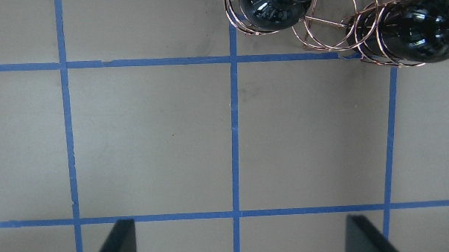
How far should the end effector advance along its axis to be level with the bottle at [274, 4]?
172 millimeters
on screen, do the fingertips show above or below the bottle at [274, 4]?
below
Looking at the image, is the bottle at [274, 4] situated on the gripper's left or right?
right
